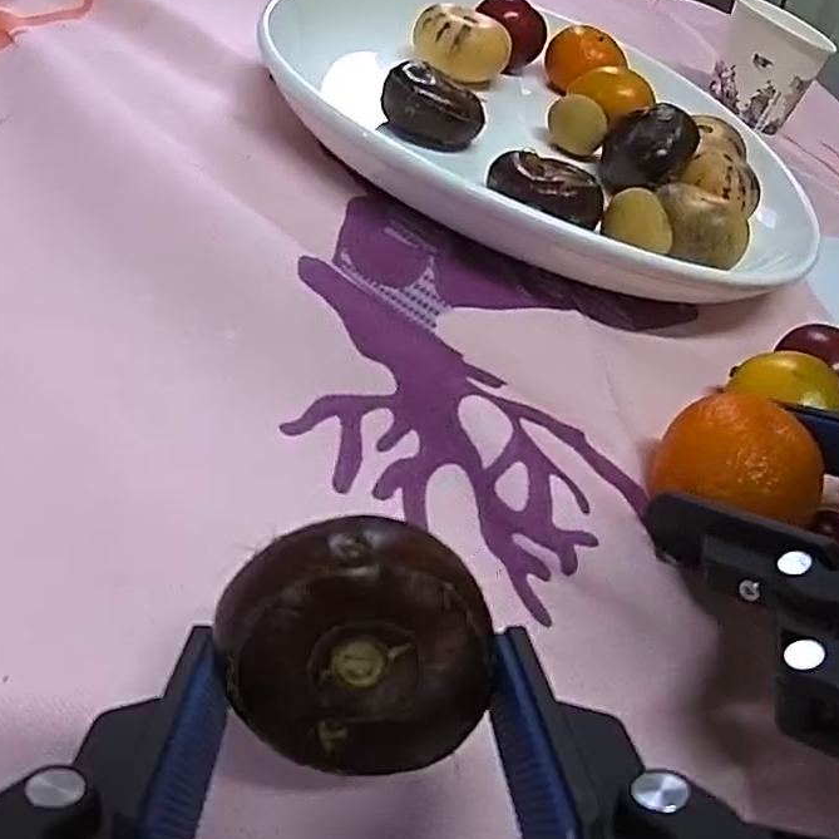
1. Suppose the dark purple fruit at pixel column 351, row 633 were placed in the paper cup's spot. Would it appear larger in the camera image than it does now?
no
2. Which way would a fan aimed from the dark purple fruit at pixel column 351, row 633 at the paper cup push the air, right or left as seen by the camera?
right
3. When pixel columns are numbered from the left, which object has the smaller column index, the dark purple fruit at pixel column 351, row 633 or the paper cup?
the dark purple fruit
